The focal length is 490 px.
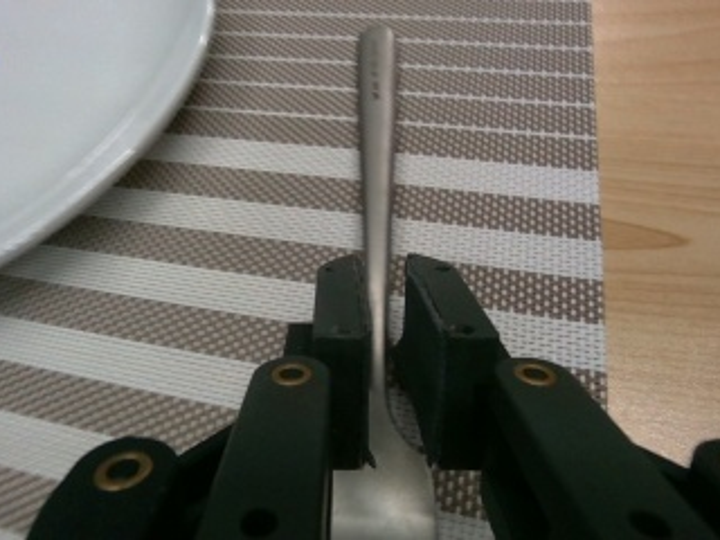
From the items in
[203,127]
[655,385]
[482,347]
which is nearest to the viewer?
[482,347]

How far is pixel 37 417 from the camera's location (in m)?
0.112

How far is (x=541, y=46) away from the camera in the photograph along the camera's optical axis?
159 mm

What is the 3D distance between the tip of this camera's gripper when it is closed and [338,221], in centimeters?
2.9

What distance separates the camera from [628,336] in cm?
11.2

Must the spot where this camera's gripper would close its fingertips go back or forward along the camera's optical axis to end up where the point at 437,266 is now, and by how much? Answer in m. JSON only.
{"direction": "back", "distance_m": 0.019}

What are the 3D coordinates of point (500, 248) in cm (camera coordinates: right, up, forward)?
(3.5, 0.5, 12.5)

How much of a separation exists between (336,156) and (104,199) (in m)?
0.070

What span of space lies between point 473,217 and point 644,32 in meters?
0.092

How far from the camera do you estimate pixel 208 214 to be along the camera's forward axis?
0.447 feet

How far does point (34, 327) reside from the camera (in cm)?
12.3

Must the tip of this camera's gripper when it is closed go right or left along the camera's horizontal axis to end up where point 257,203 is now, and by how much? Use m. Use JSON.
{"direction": "left", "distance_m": 0.033}

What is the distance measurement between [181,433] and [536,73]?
0.471 feet

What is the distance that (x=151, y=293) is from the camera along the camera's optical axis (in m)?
0.126

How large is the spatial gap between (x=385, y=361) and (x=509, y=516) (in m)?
0.037

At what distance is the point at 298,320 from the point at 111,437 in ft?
0.164

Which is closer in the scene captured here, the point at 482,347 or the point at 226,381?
the point at 482,347

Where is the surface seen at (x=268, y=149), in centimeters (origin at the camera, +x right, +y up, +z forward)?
(-2.8, 3.6, 14.6)

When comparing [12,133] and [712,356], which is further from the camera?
[12,133]

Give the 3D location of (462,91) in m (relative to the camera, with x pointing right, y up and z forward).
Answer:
(0.031, 0.055, 0.152)

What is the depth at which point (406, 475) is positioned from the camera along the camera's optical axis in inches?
3.29

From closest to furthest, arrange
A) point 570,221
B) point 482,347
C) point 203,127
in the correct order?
point 482,347 → point 570,221 → point 203,127

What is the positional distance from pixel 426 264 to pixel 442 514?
1.72 inches

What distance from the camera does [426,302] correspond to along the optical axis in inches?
3.26

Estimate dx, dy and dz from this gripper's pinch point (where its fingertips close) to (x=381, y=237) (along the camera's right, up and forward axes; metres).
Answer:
(0.000, 0.014, 0.002)

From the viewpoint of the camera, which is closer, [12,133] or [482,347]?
[482,347]

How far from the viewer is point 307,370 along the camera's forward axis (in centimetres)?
7.0
